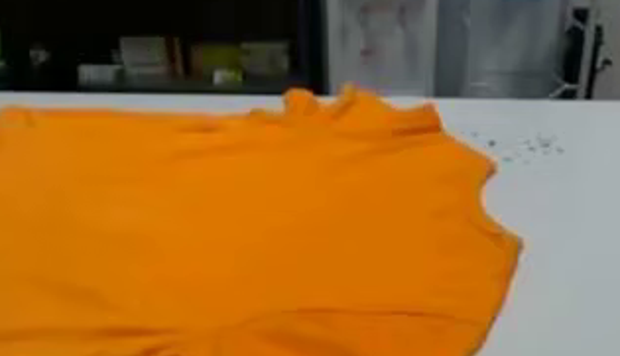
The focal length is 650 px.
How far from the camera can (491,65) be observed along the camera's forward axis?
2.169 meters

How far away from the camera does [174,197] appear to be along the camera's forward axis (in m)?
0.565

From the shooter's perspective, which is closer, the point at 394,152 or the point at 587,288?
the point at 587,288

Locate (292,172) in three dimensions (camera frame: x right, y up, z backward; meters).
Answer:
(-0.014, 0.004, -0.602)

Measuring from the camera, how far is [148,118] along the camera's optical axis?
748 millimetres

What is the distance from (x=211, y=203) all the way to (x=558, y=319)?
0.299 m

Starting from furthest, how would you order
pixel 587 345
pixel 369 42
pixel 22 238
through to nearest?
pixel 369 42, pixel 22 238, pixel 587 345

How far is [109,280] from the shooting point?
450 mm

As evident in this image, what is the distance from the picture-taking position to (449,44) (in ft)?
6.736

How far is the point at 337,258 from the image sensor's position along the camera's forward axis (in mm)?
464

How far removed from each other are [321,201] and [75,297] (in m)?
0.205

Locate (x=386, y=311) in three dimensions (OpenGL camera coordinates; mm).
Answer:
(49, -84, -398)

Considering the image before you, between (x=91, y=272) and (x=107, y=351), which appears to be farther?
(x=91, y=272)

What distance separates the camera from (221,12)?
213.5 centimetres

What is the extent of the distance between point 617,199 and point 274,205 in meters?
0.293

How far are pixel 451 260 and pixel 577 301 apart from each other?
93 mm

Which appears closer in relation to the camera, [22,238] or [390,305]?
[390,305]

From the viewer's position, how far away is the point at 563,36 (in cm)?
208.4

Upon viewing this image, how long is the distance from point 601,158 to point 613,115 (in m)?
0.138

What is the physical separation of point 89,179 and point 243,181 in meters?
0.136

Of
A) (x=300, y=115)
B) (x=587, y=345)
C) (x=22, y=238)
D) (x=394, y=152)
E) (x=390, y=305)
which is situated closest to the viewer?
(x=587, y=345)

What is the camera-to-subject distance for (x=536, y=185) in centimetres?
55.9

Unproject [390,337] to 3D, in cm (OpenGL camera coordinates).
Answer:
(4.8, -9.5, -37.4)
